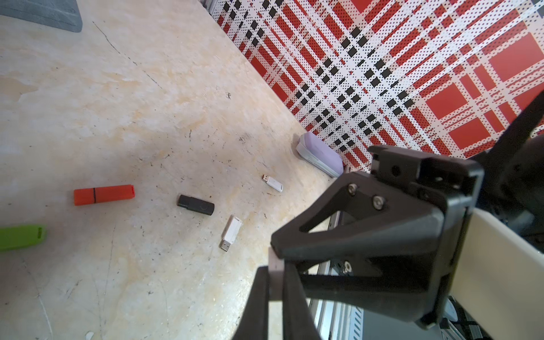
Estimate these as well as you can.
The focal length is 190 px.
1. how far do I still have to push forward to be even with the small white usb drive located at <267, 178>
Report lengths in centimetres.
30.5
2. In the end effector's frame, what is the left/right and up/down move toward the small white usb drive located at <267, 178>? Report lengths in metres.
left by 0.017, then down by 0.123
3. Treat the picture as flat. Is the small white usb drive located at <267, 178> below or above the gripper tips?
above
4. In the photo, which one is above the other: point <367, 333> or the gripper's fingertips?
the gripper's fingertips
